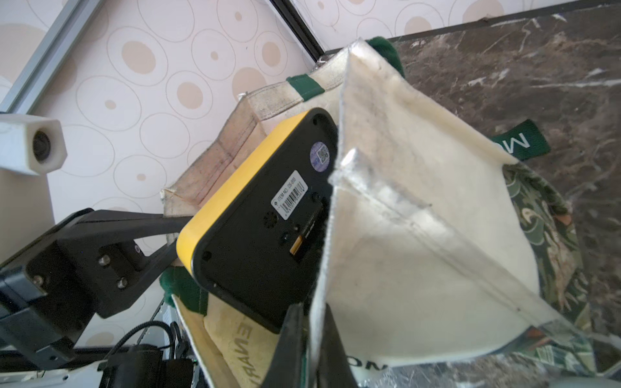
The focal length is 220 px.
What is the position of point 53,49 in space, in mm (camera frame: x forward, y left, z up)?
(382, 451, 234)

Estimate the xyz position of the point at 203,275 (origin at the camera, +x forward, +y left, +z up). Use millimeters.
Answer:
(122, 60, -44)

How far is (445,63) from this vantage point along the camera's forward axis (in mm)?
346

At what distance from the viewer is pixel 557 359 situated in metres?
0.169

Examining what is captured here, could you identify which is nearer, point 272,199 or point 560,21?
point 272,199

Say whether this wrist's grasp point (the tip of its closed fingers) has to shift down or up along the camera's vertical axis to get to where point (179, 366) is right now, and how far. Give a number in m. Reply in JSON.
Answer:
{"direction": "down", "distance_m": 0.254}

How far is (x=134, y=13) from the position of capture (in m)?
0.442

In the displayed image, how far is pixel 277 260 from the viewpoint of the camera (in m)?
0.148

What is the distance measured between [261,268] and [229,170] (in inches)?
4.25

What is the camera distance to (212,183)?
0.207m

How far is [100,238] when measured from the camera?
5.87 inches

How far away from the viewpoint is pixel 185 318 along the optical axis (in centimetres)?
15.3

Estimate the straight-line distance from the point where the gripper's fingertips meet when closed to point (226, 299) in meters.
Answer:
0.062

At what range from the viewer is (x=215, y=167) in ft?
0.697

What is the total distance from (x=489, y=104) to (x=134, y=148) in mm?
685

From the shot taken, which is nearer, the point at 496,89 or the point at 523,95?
the point at 523,95

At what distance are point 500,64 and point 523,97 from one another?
0.063 meters

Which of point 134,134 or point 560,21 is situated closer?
point 560,21

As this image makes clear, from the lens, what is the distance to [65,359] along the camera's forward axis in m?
0.134

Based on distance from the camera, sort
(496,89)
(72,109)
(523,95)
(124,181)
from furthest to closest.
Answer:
(124,181) > (72,109) > (496,89) > (523,95)

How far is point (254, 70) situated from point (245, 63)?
0.029 m

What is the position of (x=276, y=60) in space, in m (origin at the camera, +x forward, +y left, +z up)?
(0.635, 0.097, 0.360)

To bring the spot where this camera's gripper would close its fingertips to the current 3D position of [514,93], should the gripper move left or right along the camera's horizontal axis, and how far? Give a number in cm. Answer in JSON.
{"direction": "right", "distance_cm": 25.1}

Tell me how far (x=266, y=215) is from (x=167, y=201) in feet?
0.331

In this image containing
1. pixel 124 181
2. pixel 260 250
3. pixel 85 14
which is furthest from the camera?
pixel 124 181

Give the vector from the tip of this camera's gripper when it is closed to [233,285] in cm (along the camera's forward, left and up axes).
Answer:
(3.7, 4.7, -0.2)

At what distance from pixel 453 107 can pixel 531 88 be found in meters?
0.078
